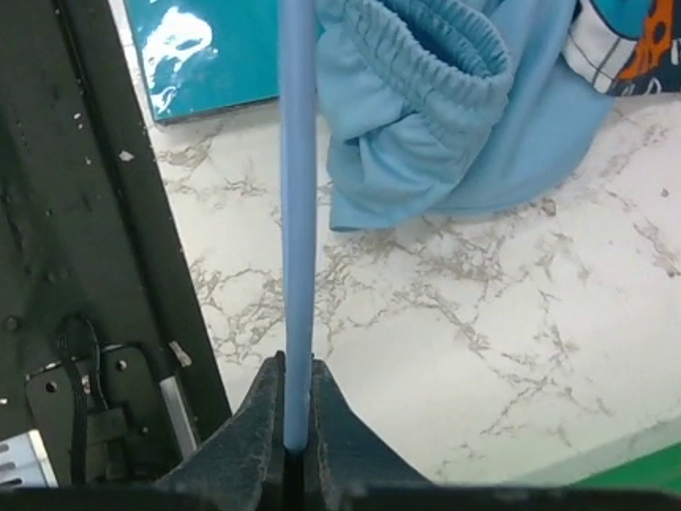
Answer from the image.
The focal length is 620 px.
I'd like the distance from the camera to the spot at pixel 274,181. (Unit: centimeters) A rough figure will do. ~37 cm
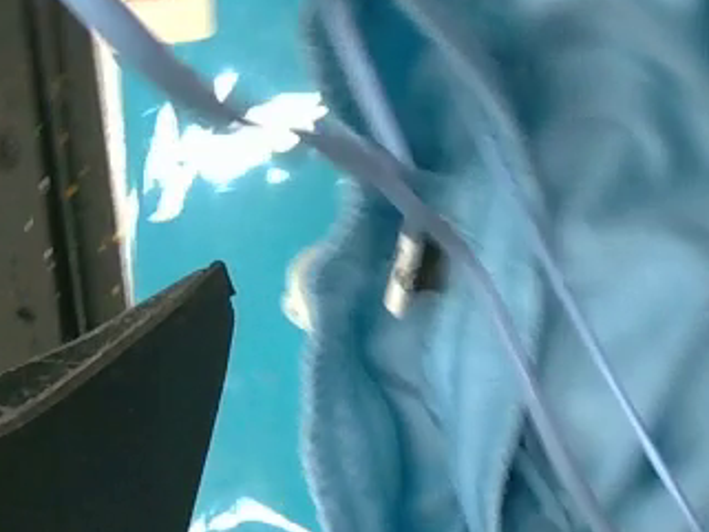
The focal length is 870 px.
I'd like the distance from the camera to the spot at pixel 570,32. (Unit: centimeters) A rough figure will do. ~27 cm
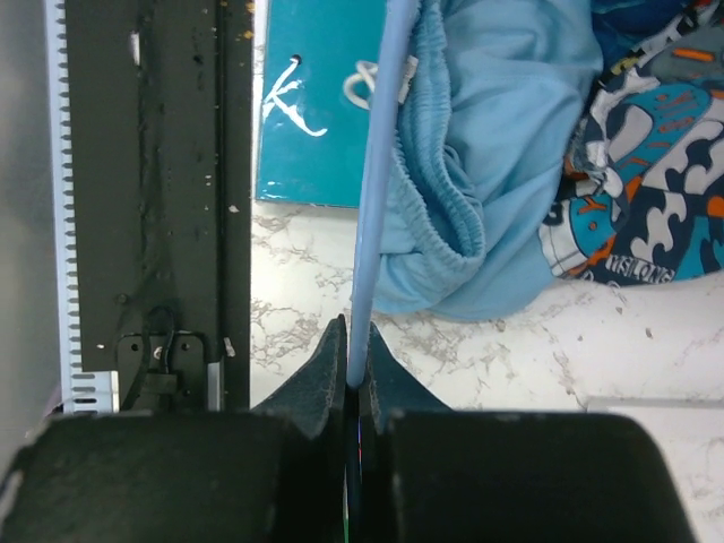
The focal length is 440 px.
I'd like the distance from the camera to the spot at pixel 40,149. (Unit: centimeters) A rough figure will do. ~35 cm
